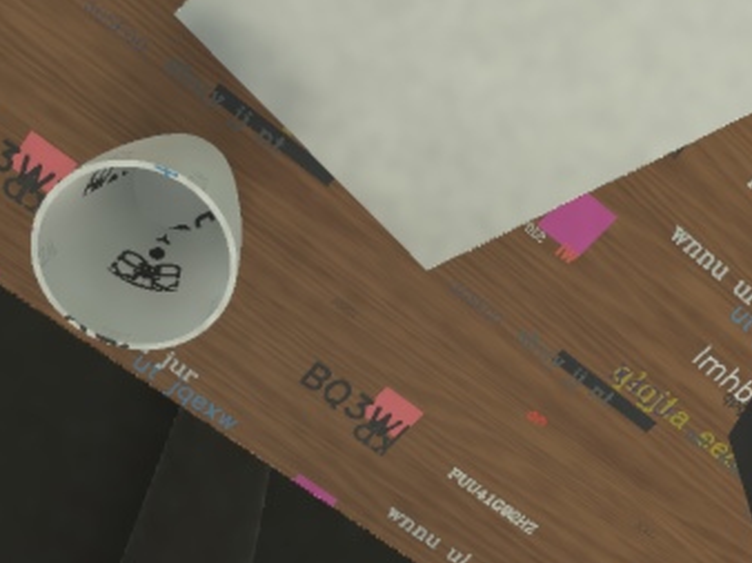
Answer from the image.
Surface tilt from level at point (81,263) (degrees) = 82 degrees
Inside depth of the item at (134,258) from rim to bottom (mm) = 73 mm
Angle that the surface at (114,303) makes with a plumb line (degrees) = 7 degrees
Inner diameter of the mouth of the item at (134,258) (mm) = 61 mm
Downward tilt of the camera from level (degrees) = 66 degrees
